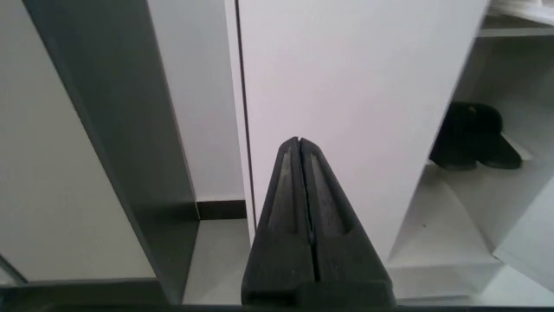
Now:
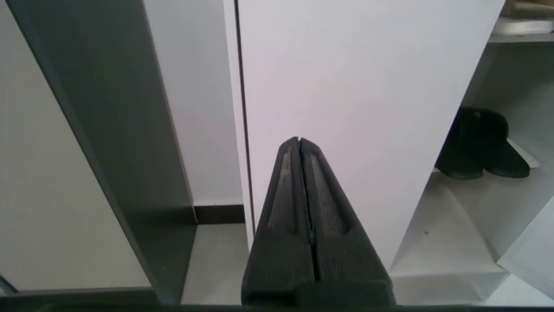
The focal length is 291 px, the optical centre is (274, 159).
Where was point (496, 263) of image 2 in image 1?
[491, 254]
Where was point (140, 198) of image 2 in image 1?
[145, 193]
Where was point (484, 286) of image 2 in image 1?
[480, 277]
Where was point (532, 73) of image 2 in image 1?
[525, 68]
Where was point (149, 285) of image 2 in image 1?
[154, 276]
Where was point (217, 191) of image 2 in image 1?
[219, 187]
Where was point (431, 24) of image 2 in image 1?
[422, 22]
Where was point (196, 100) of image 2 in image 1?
[197, 97]
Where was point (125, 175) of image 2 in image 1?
[131, 170]
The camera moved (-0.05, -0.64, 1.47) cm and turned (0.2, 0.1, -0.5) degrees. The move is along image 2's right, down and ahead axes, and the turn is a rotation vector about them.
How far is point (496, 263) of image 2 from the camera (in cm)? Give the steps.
Match in image 1: (491, 254)
Lens distortion: small
With the camera's turn undone = (491, 254) rotated by (-0.2, -0.1, 0.5) degrees = (490, 257)
Shift in x = 490 - 496 = -6 px, too small to triangulate
Depth by eye ≈ 52.8 cm
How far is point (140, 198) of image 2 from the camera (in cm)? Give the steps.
Match in image 1: (145, 193)
Lens distortion: small
With the camera's turn undone = (145, 193) rotated by (-0.2, -0.1, 0.5) degrees = (144, 193)
Shift in y = 193 - 198 = -5 px, too small to triangulate
Depth by eye ≈ 43.8 cm
